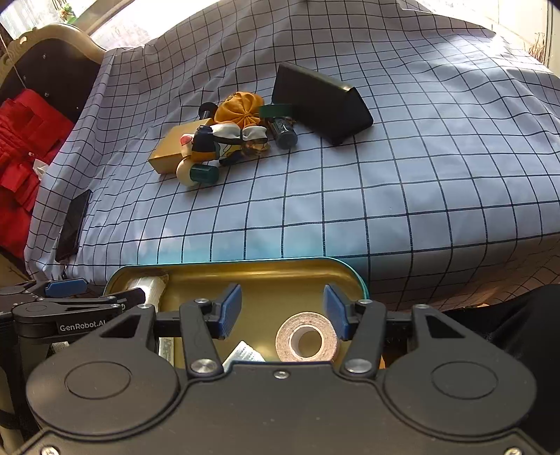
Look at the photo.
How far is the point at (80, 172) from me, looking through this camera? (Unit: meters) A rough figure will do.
About 0.49 meters.
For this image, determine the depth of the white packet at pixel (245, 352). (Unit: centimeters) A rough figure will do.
Its depth is about 19 centimeters.
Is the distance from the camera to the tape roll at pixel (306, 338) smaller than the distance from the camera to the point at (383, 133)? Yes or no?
yes
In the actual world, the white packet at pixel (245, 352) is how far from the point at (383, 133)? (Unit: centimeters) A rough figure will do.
roughly 28 centimeters
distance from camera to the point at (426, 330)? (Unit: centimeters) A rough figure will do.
Somewhere near 7 centimeters.
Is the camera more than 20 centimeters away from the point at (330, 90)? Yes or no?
yes
